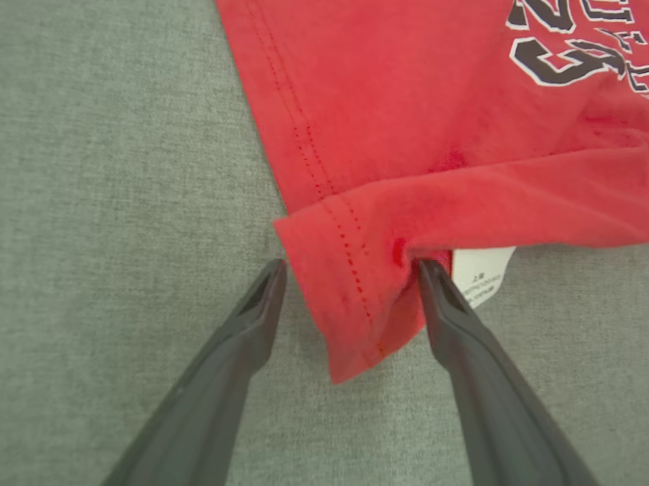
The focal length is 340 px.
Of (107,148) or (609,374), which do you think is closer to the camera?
(107,148)

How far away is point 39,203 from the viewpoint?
0.316 feet

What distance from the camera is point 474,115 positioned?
0.433 feet

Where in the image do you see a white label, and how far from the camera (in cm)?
(483, 274), 11.4 cm

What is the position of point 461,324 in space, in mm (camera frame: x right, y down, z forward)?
(31, 18, 74)

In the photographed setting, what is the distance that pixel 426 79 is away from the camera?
129mm

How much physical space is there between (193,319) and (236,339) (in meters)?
0.03

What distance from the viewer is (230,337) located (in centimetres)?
7.5

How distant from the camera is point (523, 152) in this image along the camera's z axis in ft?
0.42

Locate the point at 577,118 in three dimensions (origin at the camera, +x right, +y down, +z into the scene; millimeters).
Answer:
(120, -59, 147)

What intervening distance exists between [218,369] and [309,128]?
0.08m

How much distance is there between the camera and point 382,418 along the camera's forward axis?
0.354ft

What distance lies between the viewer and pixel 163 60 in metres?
0.11

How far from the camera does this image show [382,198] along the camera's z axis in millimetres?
100

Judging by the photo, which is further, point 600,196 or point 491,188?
point 600,196

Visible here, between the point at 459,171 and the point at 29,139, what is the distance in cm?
13.3

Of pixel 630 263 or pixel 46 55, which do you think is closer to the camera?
pixel 46 55

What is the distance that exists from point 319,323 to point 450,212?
54mm
